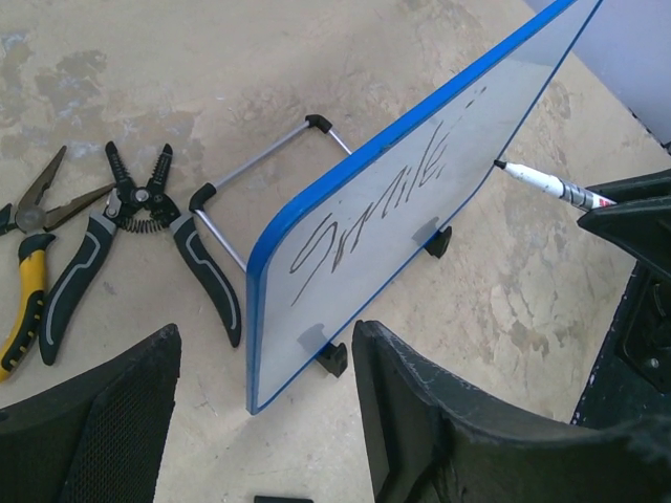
Q1. Consider two statements: the yellow-handled pliers at (27, 217) is to the right of the marker at (586, 199), and the yellow-handled pliers at (27, 217) is to the left of the marker at (586, 199). Which statement fails, the first claim or the second claim?
A1. The first claim.

Q2. If you swept your gaze across the photo from one side edge to the other, which edge, left or right, should you start from to reach the yellow-handled pliers at (27, 217) as late as possible?
A2. Right.

Q3. Which half of the photo could be discarded by mistake without losing the marker at (586, 199), right or left?
A3. Left.

